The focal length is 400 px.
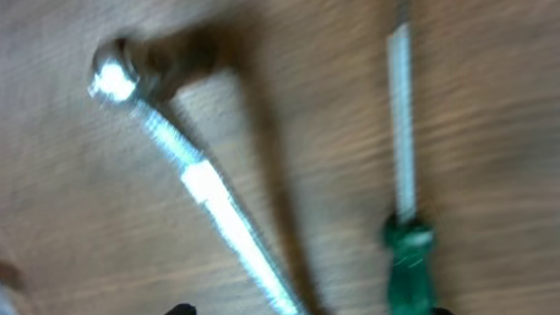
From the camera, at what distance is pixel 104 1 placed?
0.400ft

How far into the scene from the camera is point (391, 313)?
0.119m

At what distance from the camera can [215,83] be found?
121 mm

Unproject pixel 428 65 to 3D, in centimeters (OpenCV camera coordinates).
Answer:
(3.9, -2.4, 10.2)

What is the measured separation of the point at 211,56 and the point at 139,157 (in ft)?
0.149

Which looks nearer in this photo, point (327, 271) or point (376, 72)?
point (376, 72)

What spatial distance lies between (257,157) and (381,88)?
0.043 m

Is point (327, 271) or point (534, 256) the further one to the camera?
point (327, 271)

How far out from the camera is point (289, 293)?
0.437ft

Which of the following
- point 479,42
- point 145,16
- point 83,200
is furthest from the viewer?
point 83,200

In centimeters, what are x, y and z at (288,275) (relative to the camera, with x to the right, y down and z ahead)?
(0.3, 4.2, 14.0)

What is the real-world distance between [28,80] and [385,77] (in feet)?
0.383

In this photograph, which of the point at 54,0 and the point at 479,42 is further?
the point at 54,0

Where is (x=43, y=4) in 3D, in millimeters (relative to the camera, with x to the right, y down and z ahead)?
(-71, -46, 128)

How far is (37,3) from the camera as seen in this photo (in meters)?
0.128

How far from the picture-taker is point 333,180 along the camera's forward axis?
0.122 m

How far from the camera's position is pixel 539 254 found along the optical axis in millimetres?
112

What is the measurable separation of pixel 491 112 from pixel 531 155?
17mm

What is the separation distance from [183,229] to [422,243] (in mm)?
83

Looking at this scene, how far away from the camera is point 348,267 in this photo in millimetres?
132

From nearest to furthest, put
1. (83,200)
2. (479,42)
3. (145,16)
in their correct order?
1. (479,42)
2. (145,16)
3. (83,200)

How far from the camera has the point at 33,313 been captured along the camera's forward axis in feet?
0.618

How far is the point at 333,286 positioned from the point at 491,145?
0.070 m
